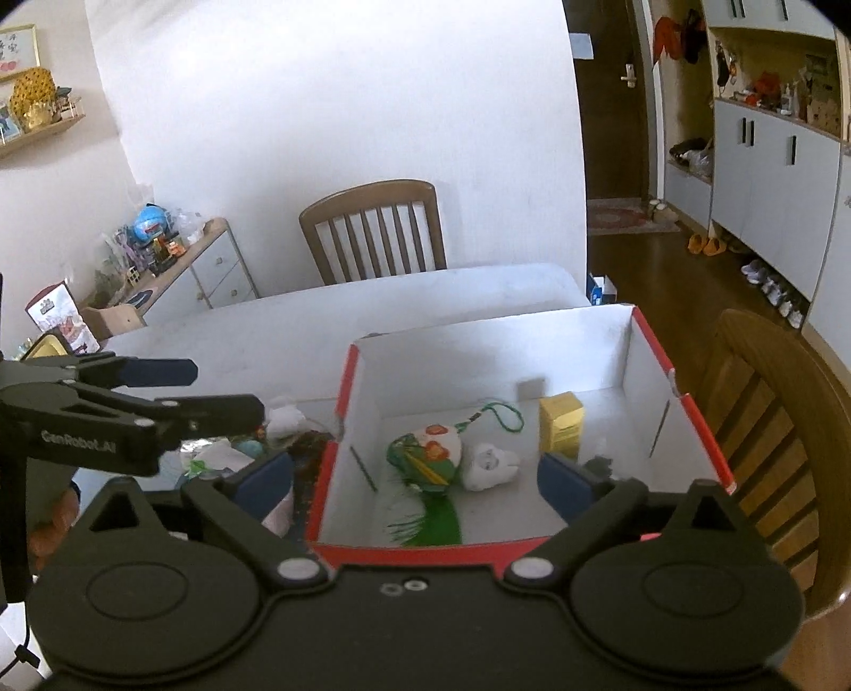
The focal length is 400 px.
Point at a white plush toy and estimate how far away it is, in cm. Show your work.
Pixel: (489, 466)
Edges: (461, 466), (518, 466)
Apparent size = 518 - 461 = 57 px
True size ≈ 5.1 cm
Distance = focal length × true size / apparent size = 400 × 5.1 / 57 = 35.8 cm
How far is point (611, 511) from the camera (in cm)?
7.4
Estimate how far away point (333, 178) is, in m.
1.211
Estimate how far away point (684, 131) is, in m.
2.019
